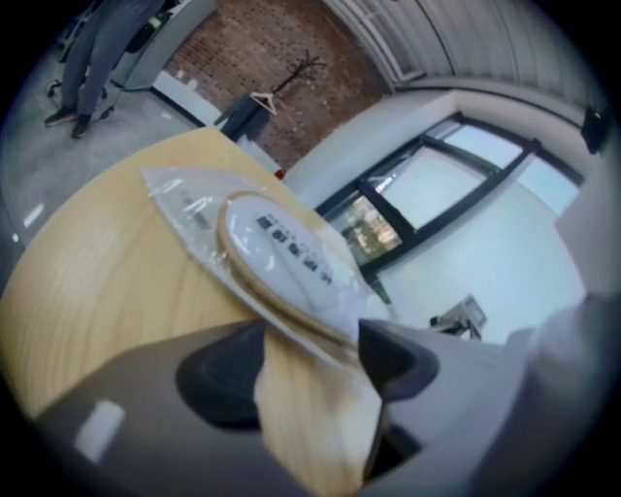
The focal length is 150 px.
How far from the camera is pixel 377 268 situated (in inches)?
32.91

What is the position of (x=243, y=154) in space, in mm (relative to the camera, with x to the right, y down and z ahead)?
(-169, -231, 303)

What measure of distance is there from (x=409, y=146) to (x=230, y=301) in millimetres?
1821

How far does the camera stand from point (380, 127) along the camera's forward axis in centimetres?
109.4

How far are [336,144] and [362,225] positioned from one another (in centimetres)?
107.1

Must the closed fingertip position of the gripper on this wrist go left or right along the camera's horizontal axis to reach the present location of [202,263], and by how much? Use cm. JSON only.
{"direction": "left", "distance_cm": 10.4}

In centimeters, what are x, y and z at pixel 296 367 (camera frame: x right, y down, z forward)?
(-1.5, 11.7, 12.0)

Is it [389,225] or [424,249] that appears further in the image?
[389,225]

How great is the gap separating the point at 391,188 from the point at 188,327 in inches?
64.17

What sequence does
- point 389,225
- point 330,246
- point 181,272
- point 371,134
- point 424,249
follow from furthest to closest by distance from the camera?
point 371,134
point 389,225
point 424,249
point 330,246
point 181,272

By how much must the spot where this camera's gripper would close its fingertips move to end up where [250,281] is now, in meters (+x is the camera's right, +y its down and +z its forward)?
(-0.061, -0.025, 0.009)

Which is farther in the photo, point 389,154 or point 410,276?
point 389,154

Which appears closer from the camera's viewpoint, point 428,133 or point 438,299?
point 438,299

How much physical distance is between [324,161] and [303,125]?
973mm

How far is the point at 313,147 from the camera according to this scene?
6.683ft

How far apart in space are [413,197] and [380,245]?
52.5cm

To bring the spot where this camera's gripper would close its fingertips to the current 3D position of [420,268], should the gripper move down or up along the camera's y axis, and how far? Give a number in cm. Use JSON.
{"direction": "down", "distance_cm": 6.8}

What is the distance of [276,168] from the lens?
218.0cm

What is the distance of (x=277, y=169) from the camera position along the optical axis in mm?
2196

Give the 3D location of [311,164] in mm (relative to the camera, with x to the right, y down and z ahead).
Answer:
(2, -1034, 1646)

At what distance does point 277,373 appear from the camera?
0.105 metres

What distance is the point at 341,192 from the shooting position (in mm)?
1455

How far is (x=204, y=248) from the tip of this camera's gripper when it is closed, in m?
0.118

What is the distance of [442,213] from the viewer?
689mm

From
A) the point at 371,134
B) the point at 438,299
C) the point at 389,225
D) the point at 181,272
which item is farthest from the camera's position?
the point at 371,134

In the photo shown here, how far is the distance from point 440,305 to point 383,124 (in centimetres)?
160.5

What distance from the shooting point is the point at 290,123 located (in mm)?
1731
